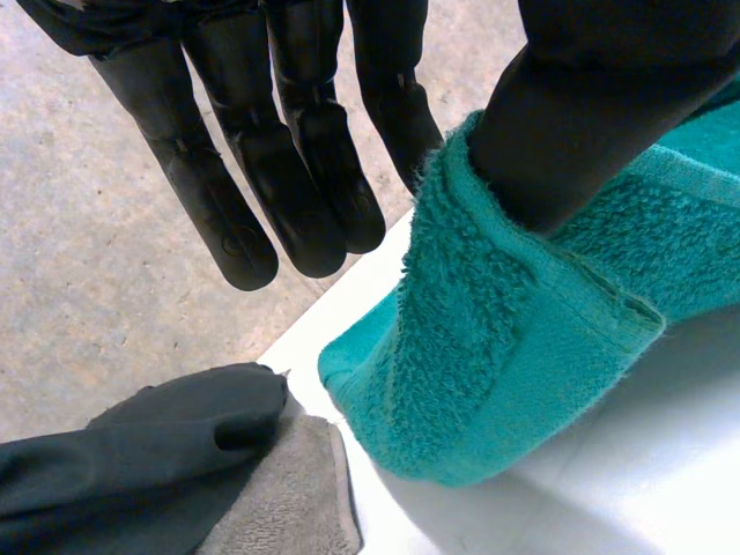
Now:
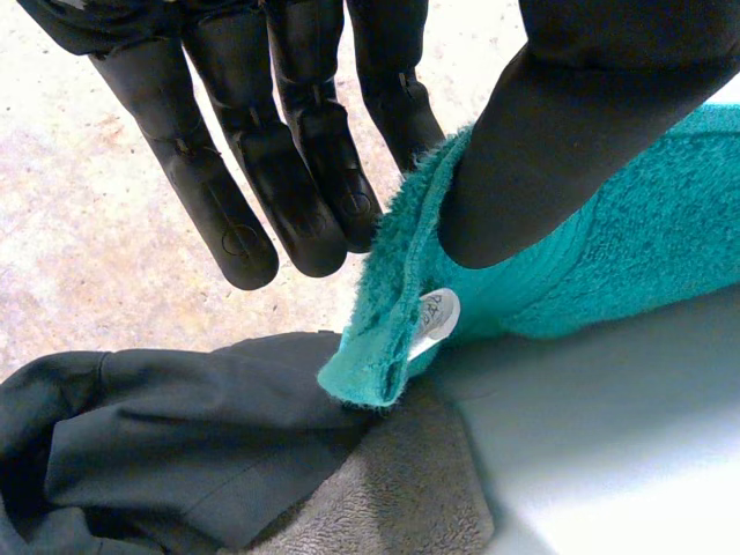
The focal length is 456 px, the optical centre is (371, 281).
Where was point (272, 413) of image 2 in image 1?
[152, 475]
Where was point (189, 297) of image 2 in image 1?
[80, 351]
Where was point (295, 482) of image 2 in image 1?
[186, 534]
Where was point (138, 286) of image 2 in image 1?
[20, 350]
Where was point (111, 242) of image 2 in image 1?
out of view
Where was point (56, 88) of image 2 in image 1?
out of view
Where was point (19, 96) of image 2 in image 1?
out of view
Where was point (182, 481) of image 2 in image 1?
out of view
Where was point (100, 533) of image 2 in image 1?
out of view
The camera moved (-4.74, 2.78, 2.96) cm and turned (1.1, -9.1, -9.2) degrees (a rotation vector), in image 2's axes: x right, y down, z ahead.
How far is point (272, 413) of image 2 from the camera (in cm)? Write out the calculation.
Same point in image 1: (152, 475)
Lens distortion: small
Without the rotation = (152, 475) rotated by (-1.1, 9.1, 9.2) degrees = (207, 443)
Disparity in x = 207 - 272 = -65 px
Pixels from centre = 207 - 371 = -164 px
Depth = (focal length · move right - pixels from centre · move ahead) / disparity = (456 · (-4.74) - (-164) · 2.96) / (-65) = (-2161.44 - (-485.44)) / (-65) = -1676 / (-65) = 25.8 cm
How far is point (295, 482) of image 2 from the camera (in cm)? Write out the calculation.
Same point in image 1: (186, 534)
Lens distortion: small
Without the rotation = (186, 534) rotated by (-1.1, 9.1, 9.2) degrees = (228, 505)
Disparity in x = 228 - 295 = -67 px
Pixels from centre = 228 - 371 = -143 px
Depth = (focal length · move right - pixels from centre · move ahead) / disparity = (456 · (-4.74) - (-143) · 2.96) / (-67) = (-2161.44 - (-423.28)) / (-67) = -1738.16 / (-67) = 25.9 cm
